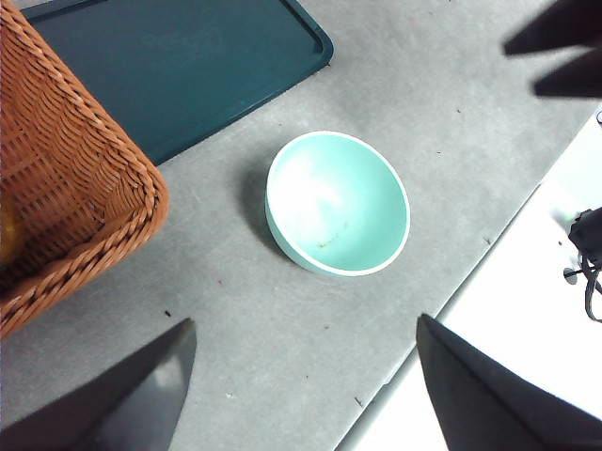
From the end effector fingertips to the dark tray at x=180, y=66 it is 12.8 inches.
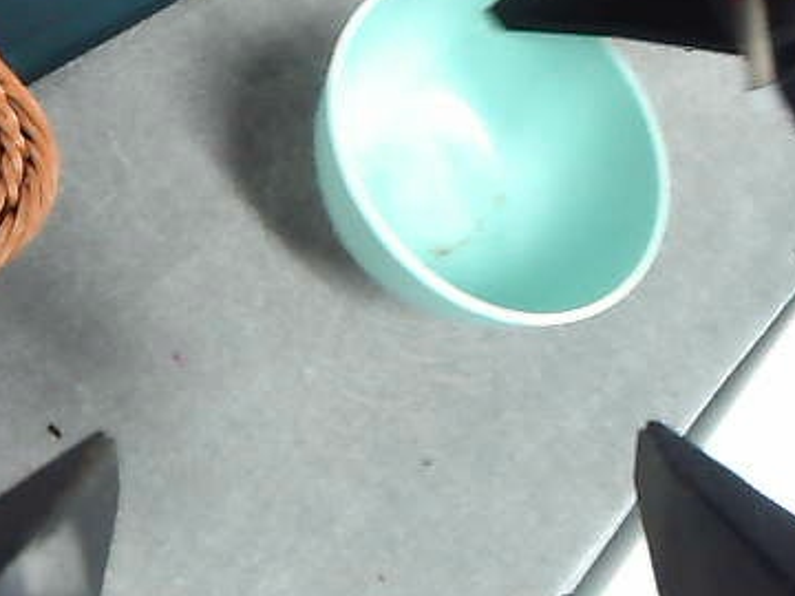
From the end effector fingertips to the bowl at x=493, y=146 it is 10.5 inches.
